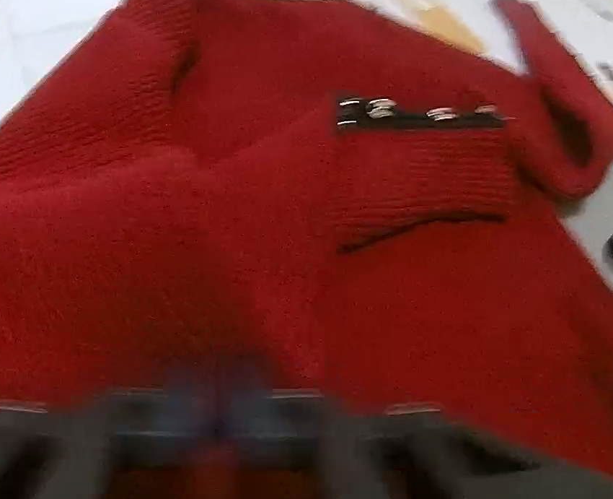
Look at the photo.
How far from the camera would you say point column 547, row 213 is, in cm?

Maybe 33.2 centimeters.

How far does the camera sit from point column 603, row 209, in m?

0.408 meters or so.

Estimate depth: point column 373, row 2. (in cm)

Looks like 48.4 centimeters.

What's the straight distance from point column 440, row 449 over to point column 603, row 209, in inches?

Estimated: 15.8 inches.

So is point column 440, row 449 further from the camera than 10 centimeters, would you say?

no

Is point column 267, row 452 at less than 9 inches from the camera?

yes

